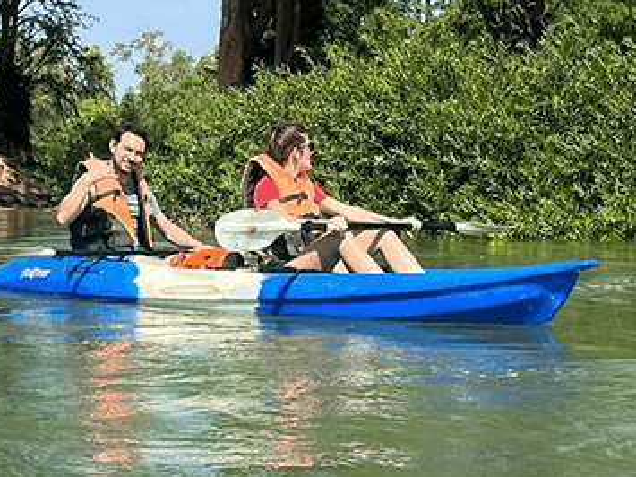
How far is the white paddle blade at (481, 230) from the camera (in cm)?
1214.8
